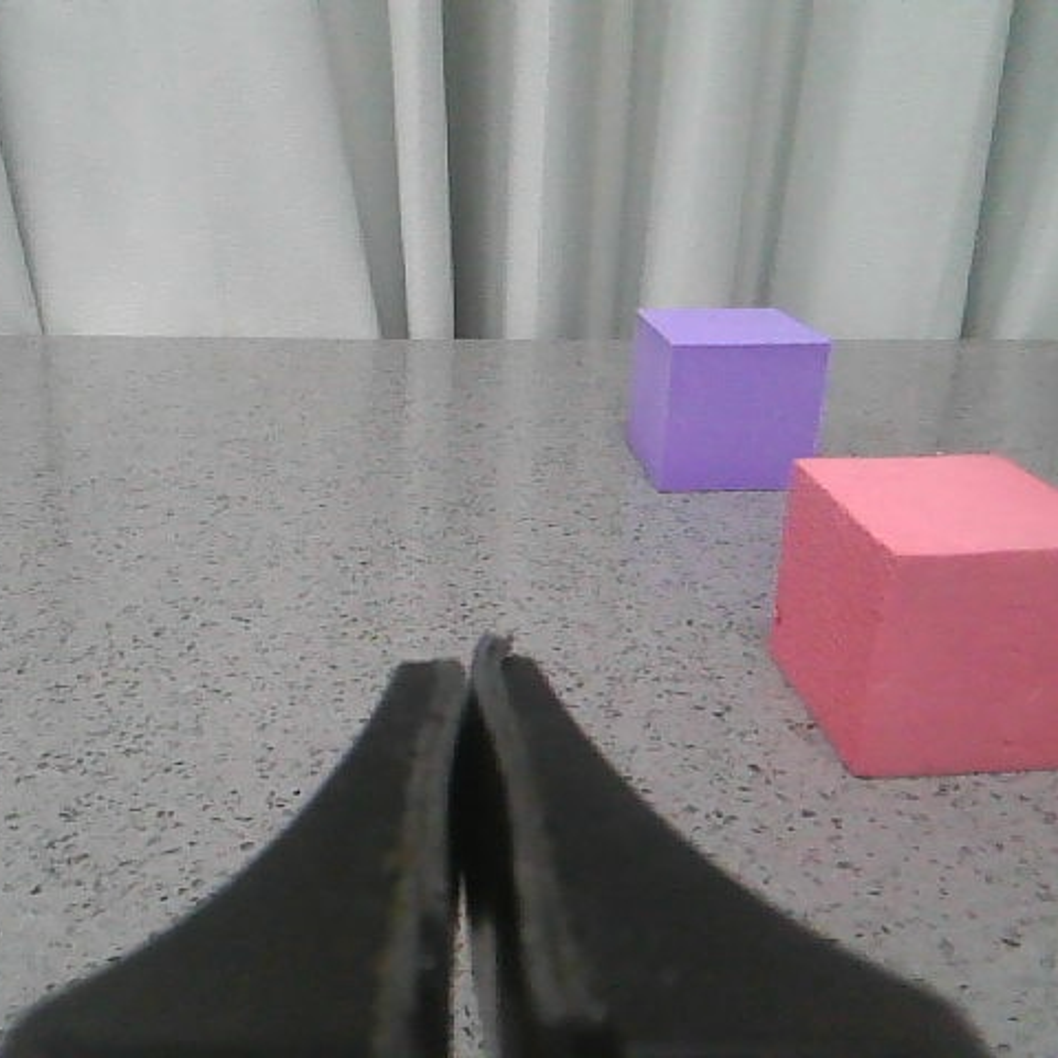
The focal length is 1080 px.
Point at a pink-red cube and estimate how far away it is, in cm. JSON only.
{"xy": [953, 605], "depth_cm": 24.0}
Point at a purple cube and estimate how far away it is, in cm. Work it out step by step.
Position in the image: (728, 380)
Opposite edges: (631, 400), (823, 400)
Apparent span = 823 - 631 = 192 px
Real span ≈ 7.7 cm
Depth = focal length * real span / apparent span = 1080 * 7.7 / 192 = 43.3 cm
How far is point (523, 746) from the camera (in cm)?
9.7
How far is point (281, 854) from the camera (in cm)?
7.8
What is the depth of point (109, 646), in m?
0.31
